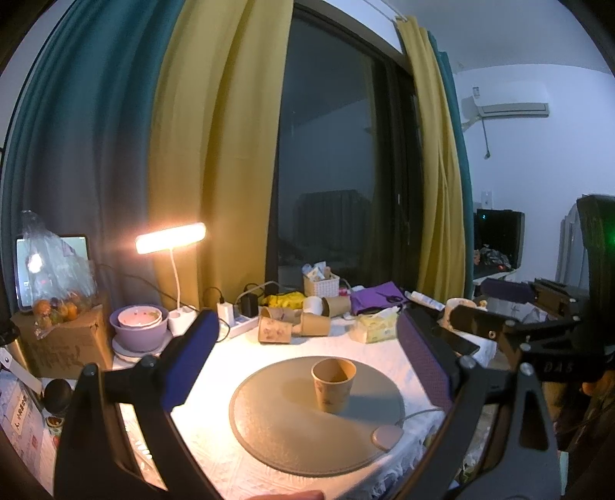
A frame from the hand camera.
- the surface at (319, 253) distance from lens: 101.4 cm
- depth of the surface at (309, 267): 81.8 cm
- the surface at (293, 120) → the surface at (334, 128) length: 24.1 cm
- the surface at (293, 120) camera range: 84.5 cm
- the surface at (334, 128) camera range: 99.3 cm
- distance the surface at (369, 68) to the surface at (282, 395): 165.5 cm
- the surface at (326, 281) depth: 77.0 cm
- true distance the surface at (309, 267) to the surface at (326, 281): 8.3 cm
